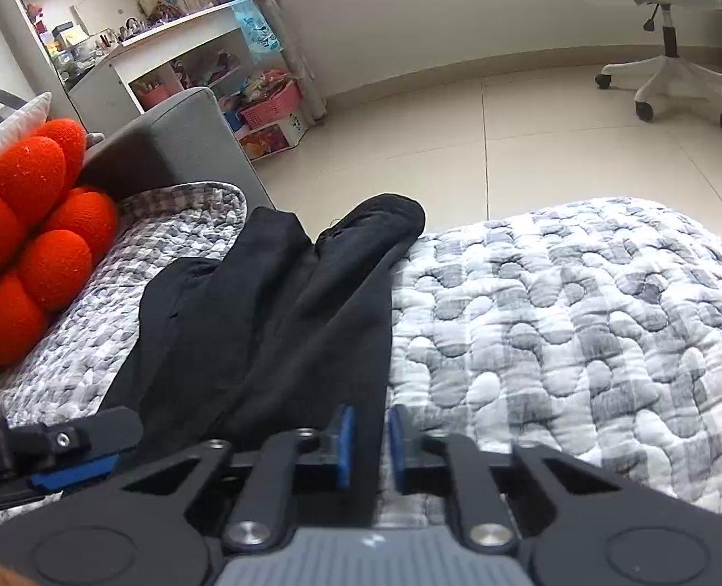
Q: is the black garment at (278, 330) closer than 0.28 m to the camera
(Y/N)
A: Y
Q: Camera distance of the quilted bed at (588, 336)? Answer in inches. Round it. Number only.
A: 6
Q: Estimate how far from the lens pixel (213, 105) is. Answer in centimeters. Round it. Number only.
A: 64
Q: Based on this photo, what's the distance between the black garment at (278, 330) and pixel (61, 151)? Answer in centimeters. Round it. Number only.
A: 54
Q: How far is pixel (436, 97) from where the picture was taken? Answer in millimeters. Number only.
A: 1678
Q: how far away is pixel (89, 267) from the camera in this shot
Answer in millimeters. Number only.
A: 507
